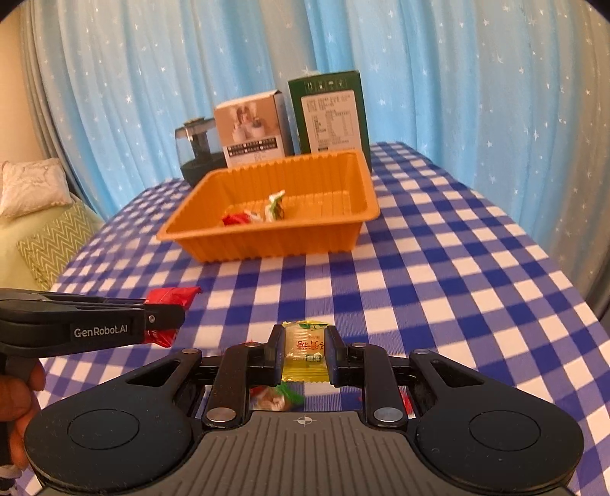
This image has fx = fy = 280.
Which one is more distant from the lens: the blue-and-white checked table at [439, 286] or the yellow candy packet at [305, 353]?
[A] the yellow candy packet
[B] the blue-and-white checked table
[B]
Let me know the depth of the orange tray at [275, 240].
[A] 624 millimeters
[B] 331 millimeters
[B]
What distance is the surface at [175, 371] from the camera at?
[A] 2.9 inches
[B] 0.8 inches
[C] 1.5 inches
[A]
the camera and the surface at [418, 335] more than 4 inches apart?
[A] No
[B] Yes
[B]
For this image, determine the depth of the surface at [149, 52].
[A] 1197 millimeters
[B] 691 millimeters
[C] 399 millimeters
[B]
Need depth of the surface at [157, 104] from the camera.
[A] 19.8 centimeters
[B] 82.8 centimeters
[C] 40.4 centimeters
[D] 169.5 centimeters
[B]
